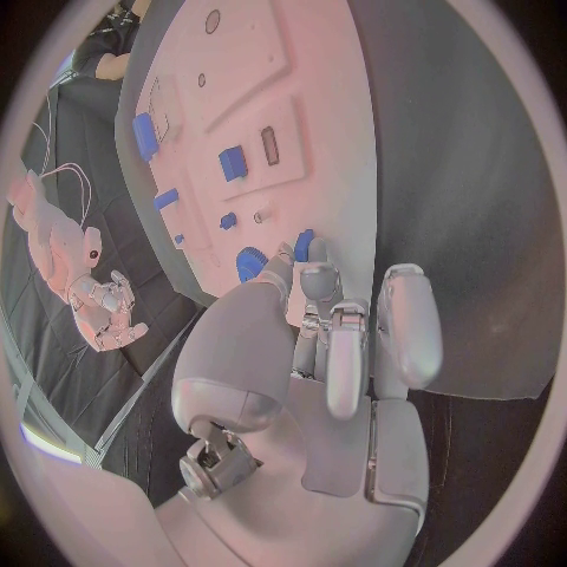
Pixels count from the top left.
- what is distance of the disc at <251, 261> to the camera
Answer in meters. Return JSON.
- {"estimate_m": 0.191}
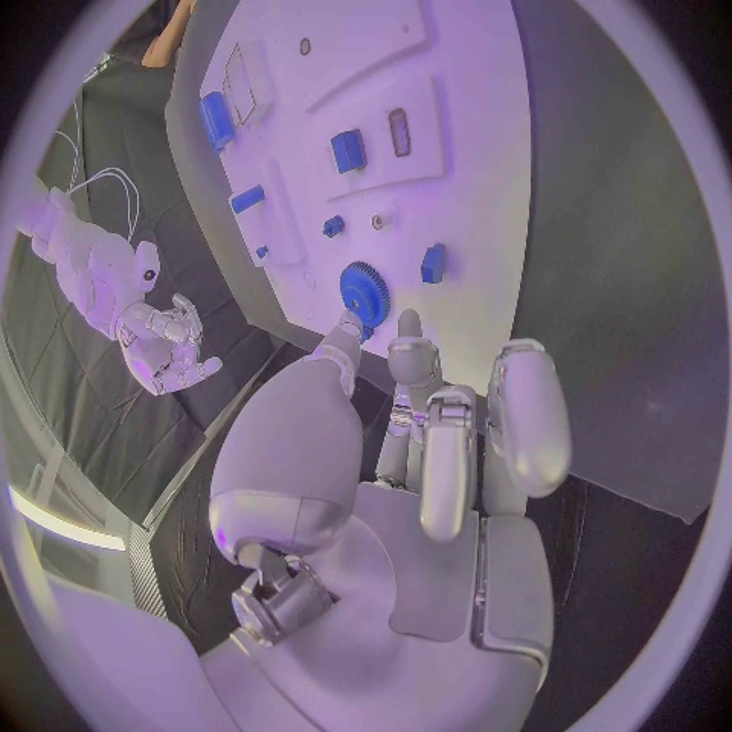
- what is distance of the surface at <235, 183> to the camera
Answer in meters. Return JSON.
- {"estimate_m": 0.234}
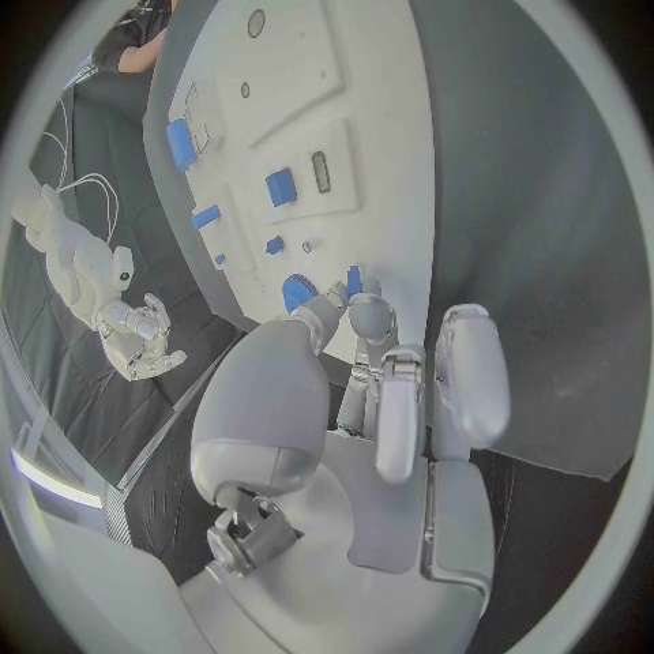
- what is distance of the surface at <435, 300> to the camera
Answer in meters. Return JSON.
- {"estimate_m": 0.133}
